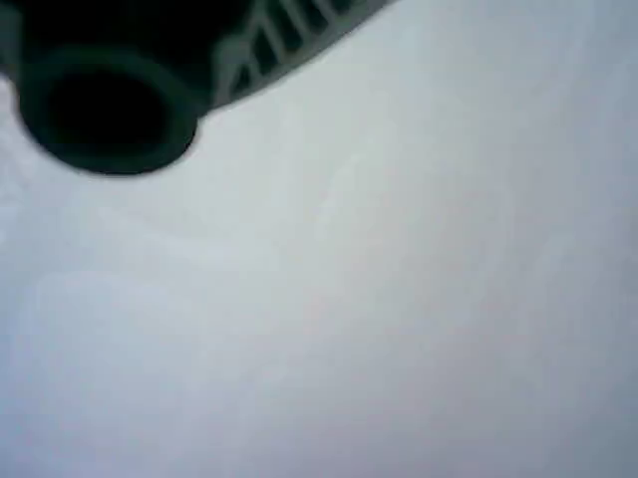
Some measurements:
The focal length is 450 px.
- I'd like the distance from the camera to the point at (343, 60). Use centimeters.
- Seen from the camera, the point at (343, 60) lies at a depth of 29.6 centimeters.
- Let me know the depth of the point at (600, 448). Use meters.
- The distance from the camera to the point at (600, 448) is 0.297 meters.
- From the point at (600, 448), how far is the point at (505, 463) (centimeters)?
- The distance from the point at (600, 448) to the point at (505, 463) is 6.5 centimeters.
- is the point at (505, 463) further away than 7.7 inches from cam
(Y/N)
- Y
